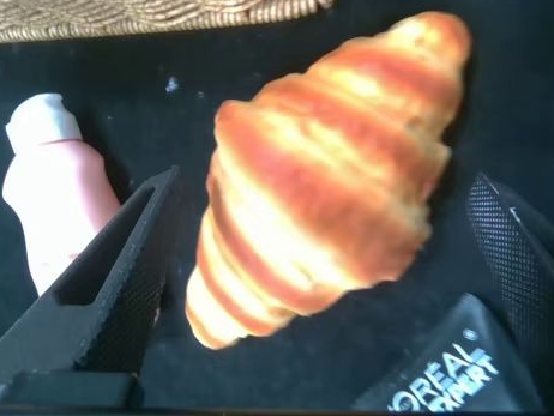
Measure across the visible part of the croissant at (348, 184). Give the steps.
Actual span: about 7.2 cm
Opposite edges: (211, 162), (428, 197)
Span in the image = sqrt((428 - 211)^2 + (197 - 162)^2) = 220 px
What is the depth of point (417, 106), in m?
0.116
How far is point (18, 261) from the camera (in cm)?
21.9
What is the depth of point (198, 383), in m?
0.200
